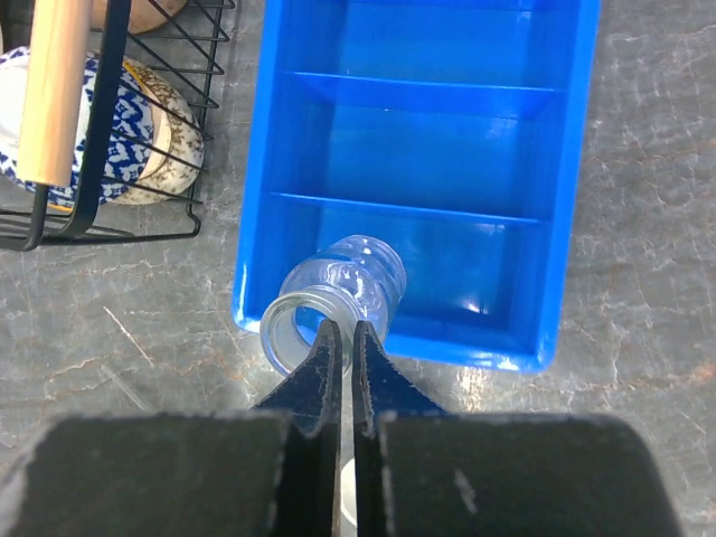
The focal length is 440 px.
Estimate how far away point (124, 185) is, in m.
0.321
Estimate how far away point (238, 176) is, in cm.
36.6
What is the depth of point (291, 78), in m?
0.296
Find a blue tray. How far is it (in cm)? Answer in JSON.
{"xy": [418, 123], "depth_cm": 33.8}
